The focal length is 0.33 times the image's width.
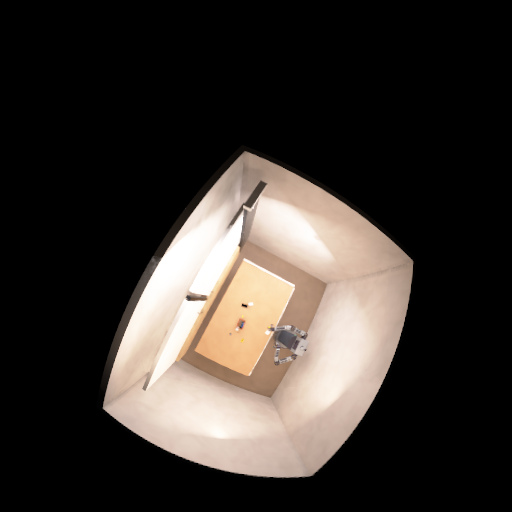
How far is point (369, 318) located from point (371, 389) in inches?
50.14

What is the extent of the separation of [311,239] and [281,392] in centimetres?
392.3

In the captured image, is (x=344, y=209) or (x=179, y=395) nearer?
(x=344, y=209)

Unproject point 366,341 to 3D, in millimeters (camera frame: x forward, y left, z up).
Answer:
(2136, -1831, -1416)

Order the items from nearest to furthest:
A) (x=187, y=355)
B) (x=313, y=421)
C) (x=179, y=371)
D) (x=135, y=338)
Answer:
(x=135, y=338), (x=313, y=421), (x=179, y=371), (x=187, y=355)

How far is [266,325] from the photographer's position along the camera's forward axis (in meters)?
3.388

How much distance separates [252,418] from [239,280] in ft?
10.118

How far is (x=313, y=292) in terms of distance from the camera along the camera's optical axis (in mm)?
4597

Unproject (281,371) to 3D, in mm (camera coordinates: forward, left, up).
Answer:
(3889, -704, -3191)

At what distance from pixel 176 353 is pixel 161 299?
3.814ft

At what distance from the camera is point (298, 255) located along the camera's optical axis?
3.990 m

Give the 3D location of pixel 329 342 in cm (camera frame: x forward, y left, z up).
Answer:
(309.0, -158.7, -186.8)

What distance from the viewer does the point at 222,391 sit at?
3043 mm

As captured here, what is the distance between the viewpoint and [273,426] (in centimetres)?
221.5

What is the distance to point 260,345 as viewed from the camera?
3256mm

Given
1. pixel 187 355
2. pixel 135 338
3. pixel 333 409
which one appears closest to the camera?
pixel 135 338

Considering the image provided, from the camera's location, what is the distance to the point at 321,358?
2989 millimetres

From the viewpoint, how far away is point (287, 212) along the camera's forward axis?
2.711m

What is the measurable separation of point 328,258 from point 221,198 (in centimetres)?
249.1

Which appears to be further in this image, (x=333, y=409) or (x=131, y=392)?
(x=333, y=409)

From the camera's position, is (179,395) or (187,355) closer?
(179,395)

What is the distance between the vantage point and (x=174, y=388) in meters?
2.255

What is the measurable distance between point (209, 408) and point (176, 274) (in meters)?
2.632
